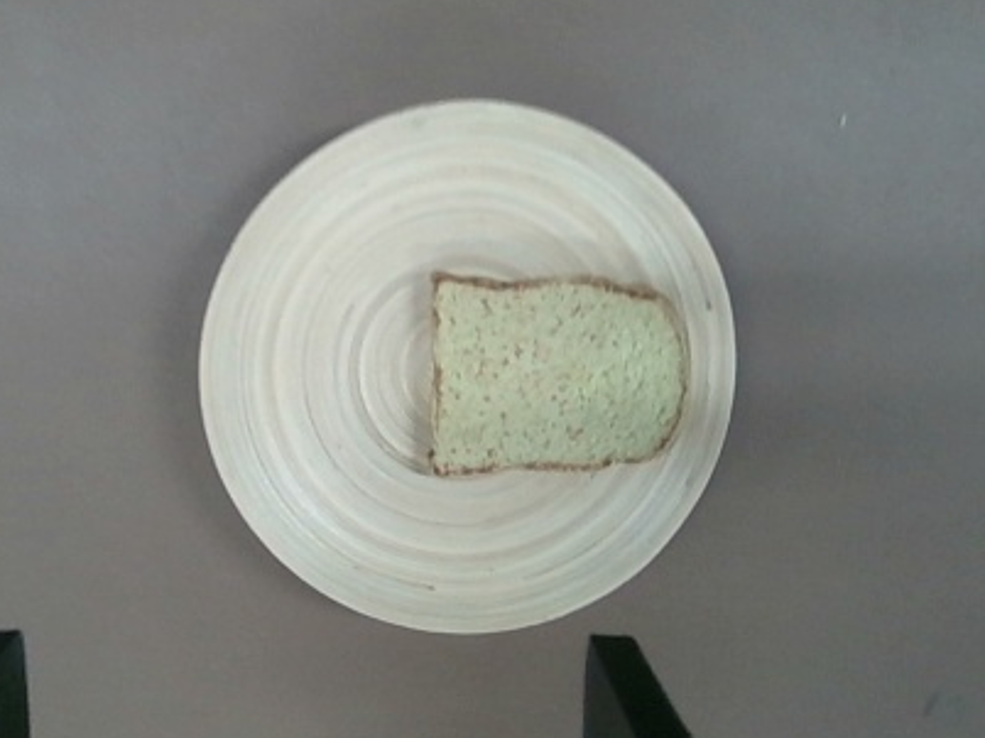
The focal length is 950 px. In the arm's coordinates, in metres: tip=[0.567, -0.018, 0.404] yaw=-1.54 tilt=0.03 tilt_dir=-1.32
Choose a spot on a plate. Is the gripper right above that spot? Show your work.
Plate: pixel (309, 395)
Going straight down, the gripper lands at: (330, 384)
Error right in the image ≈ -0.011 m
Error up in the image ≈ -0.007 m
Image right, in the arm's axes = (cos(yaw), sin(yaw)) = (cos(-1.54), sin(-1.54)) = (0.031, -1.000)
Image up, in the arm's axes = (-sin(yaw), cos(yaw)) = (1.000, 0.031)
Move = error right · image right + error up · image up = -0.011 · (0.031, -1.000) + (-0.007) · (1.000, 0.031) = (-0.007, 0.011) m
Goal = tip + move = (0.567, -0.018) + (-0.007, 0.011) = (0.560, -0.007) m
Distance to move = √((-0.007)² + 0.011²) = 0.013 m
Lined up (within 0.02 m)? 0.013 < 0.02, so yes
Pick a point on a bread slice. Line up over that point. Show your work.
Bread slice: pixel (557, 376)
Going straight down, the gripper lands at: (330, 384)
Error right in the image ≈ 0.129 m
Error up in the image ≈ 0.004 m
Image right, in the arm's axes = (cos(yaw), sin(yaw)) = (cos(-1.54), sin(-1.54)) = (0.031, -1.000)
Image up, in the arm's axes = (-sin(yaw), cos(yaw)) = (1.000, 0.031)
Move = error right · image right + error up · image up = 0.129 · (0.031, -1.000) + 0.004 · (1.000, 0.031) = (0.008, -0.129) m
Goal = tip + move = (0.567, -0.018) + (0.008, -0.129) = (0.575, -0.147) m
Distance to move = √(0.008² + (-0.129)²) = 0.129 m
Lined up before moving (within 0.02 m)? 0.129 ≥ 0.02, so no
